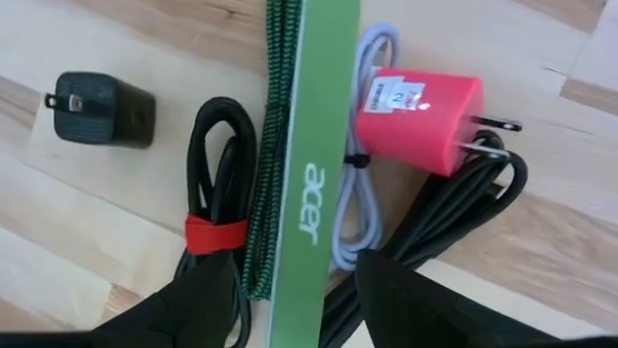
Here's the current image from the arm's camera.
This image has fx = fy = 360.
To line the pink charger seen at x=419, y=121 up vertically with the black charger seen at x=105, y=109 in the picture, must the pink charger seen at x=419, y=121 slide to the right? no
In which direction, leftward or rightward from the camera, would a sideways sweep of the pink charger seen at x=419, y=121 bring it into contact with the black charger seen at x=105, y=109? leftward
